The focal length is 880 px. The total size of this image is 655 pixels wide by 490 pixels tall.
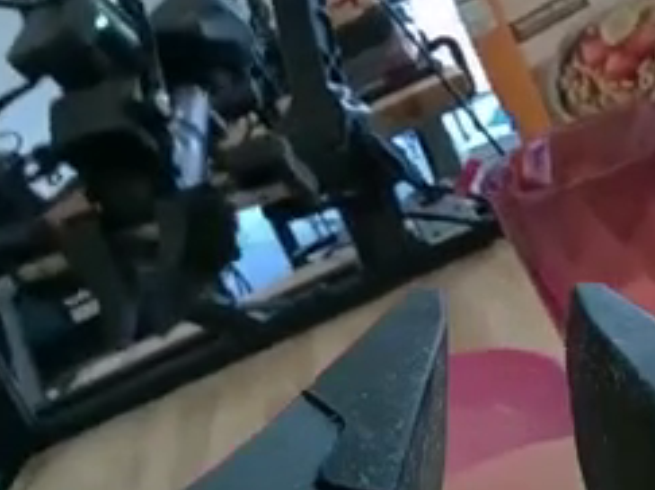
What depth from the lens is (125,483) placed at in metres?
0.66

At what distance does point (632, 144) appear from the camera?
14.13 inches

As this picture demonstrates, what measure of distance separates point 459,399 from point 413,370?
1.485ft

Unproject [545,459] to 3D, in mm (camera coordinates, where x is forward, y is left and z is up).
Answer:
(327, -83, -81)

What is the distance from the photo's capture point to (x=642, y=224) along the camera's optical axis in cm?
31.1

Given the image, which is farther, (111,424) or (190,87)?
(111,424)

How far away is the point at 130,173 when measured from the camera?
0.52 m

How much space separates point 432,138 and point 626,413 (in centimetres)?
183.2

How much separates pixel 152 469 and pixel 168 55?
29.9 centimetres

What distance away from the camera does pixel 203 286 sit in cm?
50.7

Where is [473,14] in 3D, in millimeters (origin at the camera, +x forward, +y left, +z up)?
(630, -109, 171)

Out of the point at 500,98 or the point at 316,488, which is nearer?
the point at 316,488

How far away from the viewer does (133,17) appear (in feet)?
1.87

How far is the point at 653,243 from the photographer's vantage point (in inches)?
12.33

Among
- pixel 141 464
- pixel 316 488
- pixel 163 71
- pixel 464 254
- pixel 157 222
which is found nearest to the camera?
pixel 316 488

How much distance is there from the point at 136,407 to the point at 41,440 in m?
0.09

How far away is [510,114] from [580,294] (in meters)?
0.57

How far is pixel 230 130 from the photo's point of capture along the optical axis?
62.6 cm

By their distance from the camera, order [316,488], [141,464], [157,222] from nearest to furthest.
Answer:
[316,488]
[157,222]
[141,464]

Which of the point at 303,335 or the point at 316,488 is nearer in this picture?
the point at 316,488

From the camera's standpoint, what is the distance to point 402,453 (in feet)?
0.22

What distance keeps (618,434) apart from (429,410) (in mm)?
19

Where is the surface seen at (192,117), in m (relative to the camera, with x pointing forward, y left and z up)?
(0.574, 0.084, 0.083)
